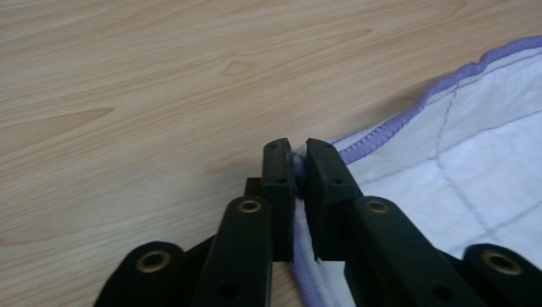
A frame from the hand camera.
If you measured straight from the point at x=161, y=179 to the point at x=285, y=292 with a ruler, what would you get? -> Around 3.0 in
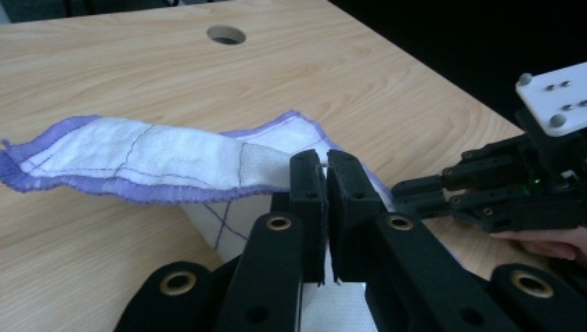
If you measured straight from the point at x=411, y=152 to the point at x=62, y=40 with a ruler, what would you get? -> Around 15.0 in
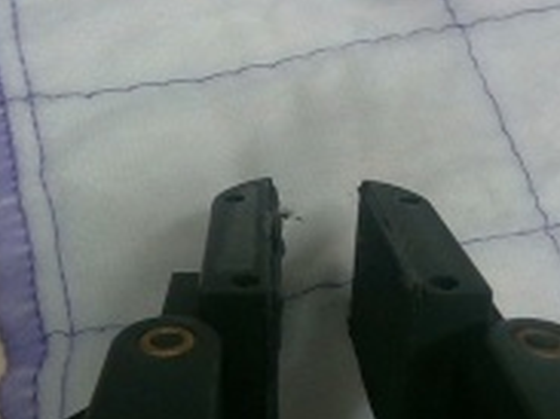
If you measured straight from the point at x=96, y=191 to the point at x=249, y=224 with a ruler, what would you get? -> Around 1.6 in
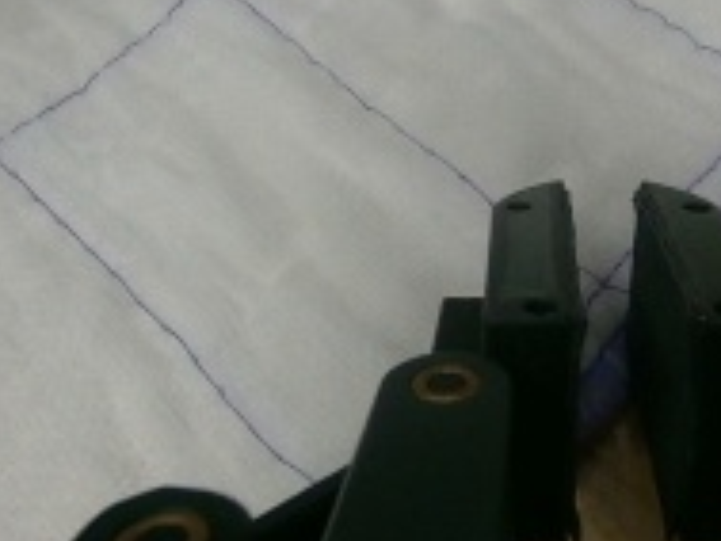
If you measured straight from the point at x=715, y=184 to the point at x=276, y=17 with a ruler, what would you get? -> Around 3.2 in
